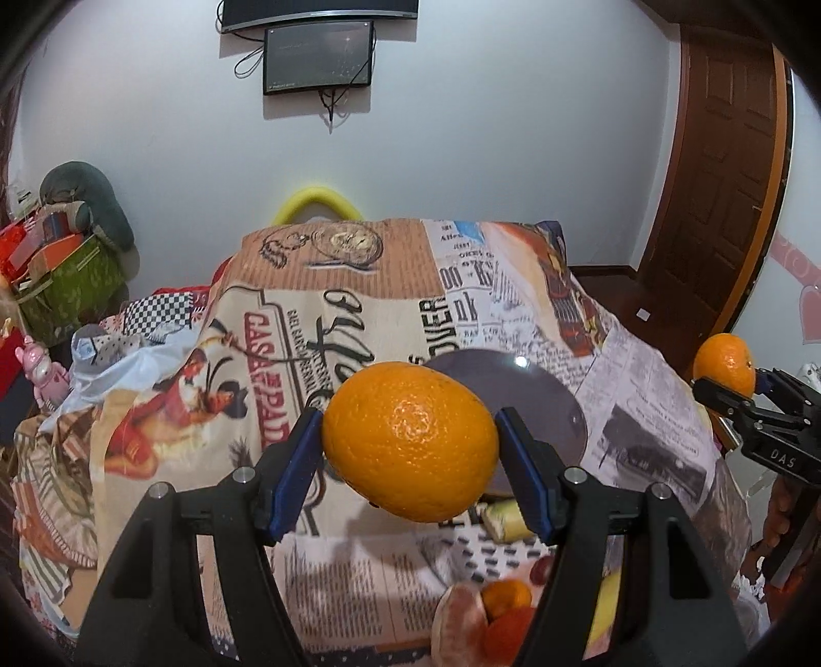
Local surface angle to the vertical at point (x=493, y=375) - 83°
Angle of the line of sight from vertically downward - 49°
